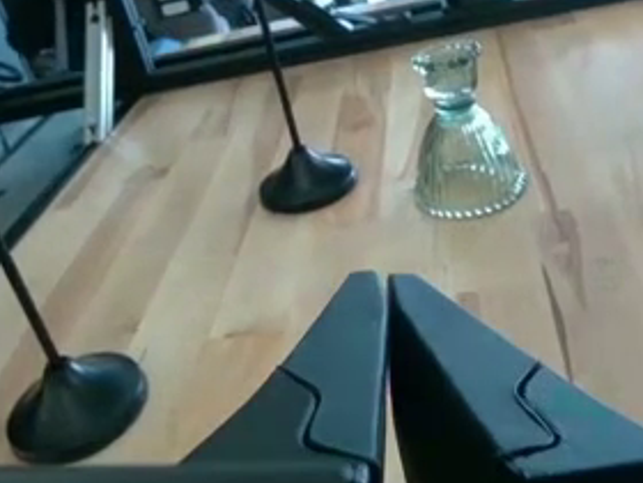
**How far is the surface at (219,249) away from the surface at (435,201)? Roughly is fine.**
14 cm

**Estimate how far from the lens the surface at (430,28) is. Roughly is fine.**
72 cm

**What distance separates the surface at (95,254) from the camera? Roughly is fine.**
51 cm

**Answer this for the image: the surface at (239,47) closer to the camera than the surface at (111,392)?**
no

